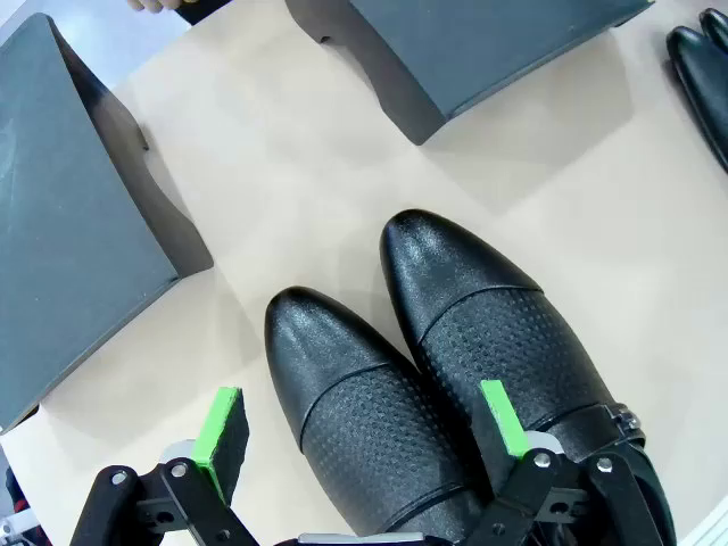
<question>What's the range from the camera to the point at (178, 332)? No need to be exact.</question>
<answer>About 26 centimeters.</answer>
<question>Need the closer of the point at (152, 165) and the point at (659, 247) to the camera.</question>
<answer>The point at (659, 247).</answer>
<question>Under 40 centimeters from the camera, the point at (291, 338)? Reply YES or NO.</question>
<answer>YES.</answer>
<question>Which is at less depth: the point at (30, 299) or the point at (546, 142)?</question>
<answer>The point at (30, 299).</answer>
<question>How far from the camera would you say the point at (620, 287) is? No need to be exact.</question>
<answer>About 24 centimeters.</answer>
